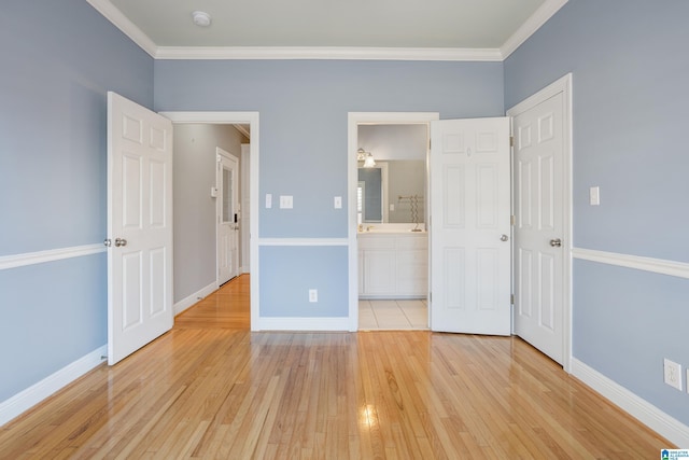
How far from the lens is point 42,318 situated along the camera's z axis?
6.64 ft

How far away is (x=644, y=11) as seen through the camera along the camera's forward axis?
1.77m

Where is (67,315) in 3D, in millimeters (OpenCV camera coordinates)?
(-1800, 552, 2213)

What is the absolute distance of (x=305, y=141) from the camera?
126 inches

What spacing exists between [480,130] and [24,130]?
3233 millimetres

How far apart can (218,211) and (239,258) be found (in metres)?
1.36

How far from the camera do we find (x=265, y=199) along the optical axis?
319 cm

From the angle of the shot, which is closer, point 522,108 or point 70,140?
point 70,140

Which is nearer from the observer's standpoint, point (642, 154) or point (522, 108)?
point (642, 154)

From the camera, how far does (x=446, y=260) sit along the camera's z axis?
314 cm

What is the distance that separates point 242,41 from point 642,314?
11.4ft

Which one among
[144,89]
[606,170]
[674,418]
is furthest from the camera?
[144,89]

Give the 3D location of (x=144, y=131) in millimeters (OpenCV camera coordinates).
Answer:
(-1629, -799, 2779)

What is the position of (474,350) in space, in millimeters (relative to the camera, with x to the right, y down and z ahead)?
(1049, 975, 2756)

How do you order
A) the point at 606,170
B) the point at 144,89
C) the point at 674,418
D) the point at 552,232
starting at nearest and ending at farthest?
1. the point at 674,418
2. the point at 606,170
3. the point at 552,232
4. the point at 144,89

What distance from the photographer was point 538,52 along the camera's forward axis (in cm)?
269

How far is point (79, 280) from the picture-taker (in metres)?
2.32

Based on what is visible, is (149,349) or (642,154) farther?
(149,349)

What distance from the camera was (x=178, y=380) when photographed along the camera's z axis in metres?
2.24

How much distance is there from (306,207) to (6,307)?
6.86 ft

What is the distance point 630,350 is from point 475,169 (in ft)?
5.70

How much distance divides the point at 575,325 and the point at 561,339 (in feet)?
0.61

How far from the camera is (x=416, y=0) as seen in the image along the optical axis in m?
2.47
